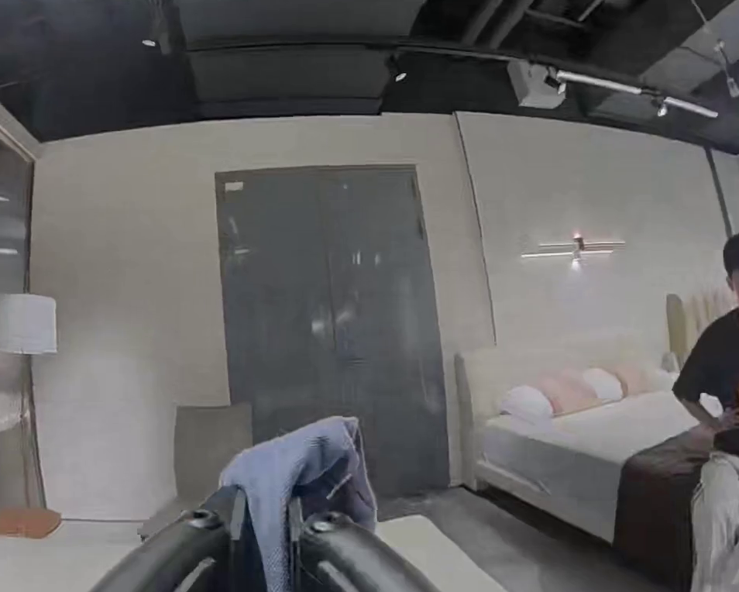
Question: Find the distance between the surface at (45, 203) and the camera. Use a full sentence.
Answer: The surface at (45, 203) lies at roughly 2.47 meters from the camera.

Question: The surface at (403, 266) — depth? Use a full sentence.
Answer: From the lens, the surface at (403, 266) is about 3.05 meters away.

Question: What's the spatial distance between the surface at (423, 260) and the surface at (403, 266)? Use a full sentence.
Answer: The surface at (423, 260) and the surface at (403, 266) sit about 0.16 meters from each other.

Question: is the surface at (597, 588) closer than 2 meters to the camera
Reply YES or NO.
Answer: YES

Question: How much distance separates the camera from the surface at (423, 260)? Use a full sentence.
Answer: The depth of the surface at (423, 260) is 3.09 meters.

